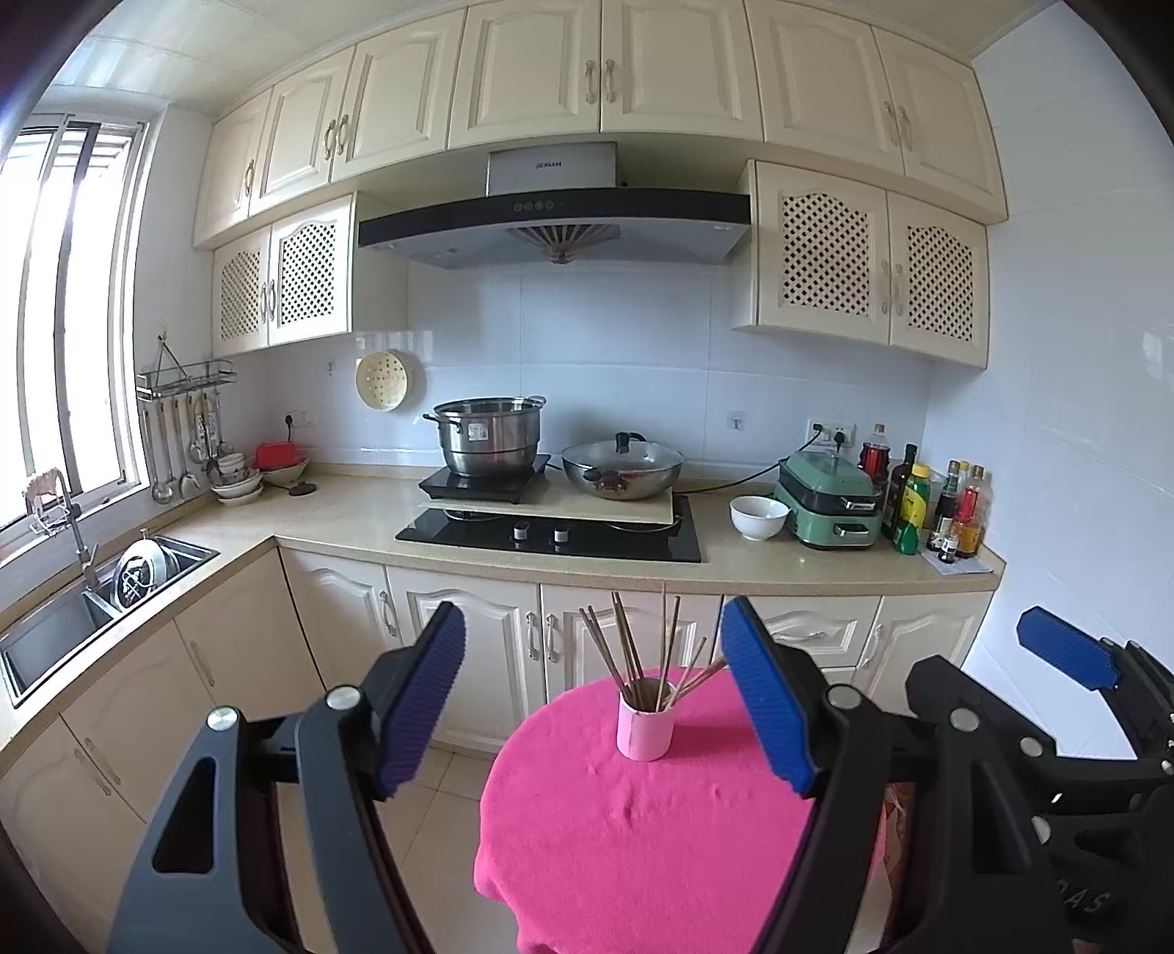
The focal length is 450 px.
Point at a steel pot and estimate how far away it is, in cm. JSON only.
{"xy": [486, 435], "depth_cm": 109.7}
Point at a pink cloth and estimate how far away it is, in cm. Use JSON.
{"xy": [605, 853], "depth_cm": 42.0}
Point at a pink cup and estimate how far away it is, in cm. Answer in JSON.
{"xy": [642, 733], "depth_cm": 55.1}
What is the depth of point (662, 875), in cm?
38.4
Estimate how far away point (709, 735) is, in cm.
61.0
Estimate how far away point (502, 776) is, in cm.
53.6
